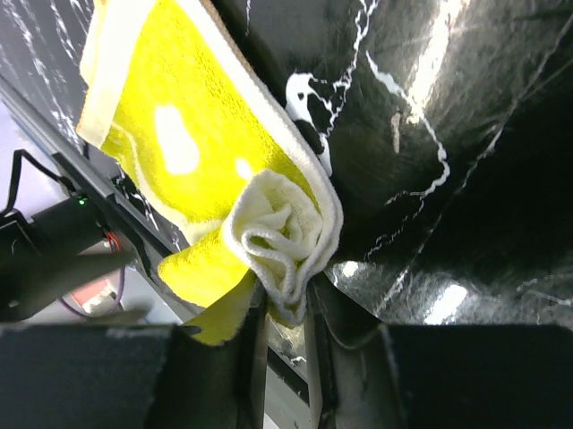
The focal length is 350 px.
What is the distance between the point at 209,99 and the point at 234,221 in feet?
0.157

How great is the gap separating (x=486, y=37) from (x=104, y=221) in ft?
1.388

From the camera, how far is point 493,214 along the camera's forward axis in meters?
0.088

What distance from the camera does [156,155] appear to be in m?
0.176

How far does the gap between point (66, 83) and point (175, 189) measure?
0.177 m

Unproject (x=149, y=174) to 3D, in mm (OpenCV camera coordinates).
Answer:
(-76, -24, 190)

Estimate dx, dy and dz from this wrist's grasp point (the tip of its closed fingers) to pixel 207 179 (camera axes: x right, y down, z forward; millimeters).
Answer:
(-36, -37, 11)

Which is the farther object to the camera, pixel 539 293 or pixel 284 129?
pixel 284 129

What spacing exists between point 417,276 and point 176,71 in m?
0.116

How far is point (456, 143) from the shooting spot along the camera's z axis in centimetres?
8.5

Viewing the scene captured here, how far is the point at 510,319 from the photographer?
0.100m

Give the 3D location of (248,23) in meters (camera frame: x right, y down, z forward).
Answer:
(-0.013, -0.063, 0.112)

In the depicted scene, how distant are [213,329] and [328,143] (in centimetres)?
6.9

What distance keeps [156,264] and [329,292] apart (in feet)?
1.038

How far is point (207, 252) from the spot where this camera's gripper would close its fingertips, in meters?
0.043

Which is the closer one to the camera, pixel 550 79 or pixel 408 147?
pixel 550 79

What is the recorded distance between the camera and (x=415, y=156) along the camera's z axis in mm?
95

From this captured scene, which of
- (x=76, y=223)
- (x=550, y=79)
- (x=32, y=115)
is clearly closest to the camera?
(x=550, y=79)

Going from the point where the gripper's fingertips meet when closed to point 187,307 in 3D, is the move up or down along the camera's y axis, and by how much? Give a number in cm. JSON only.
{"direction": "down", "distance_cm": 7.6}

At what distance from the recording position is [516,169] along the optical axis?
7.9cm

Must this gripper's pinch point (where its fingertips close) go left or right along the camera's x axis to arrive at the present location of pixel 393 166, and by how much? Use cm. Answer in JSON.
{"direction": "right", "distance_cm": 3.2}

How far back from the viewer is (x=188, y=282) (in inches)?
7.43

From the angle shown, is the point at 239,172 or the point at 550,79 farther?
the point at 239,172

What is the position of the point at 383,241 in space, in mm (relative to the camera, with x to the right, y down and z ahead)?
(32, 8, 120)

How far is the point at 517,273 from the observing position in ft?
0.301

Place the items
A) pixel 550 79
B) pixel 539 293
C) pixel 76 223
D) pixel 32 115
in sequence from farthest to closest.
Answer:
pixel 32 115, pixel 76 223, pixel 539 293, pixel 550 79

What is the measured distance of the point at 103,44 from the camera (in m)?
0.151
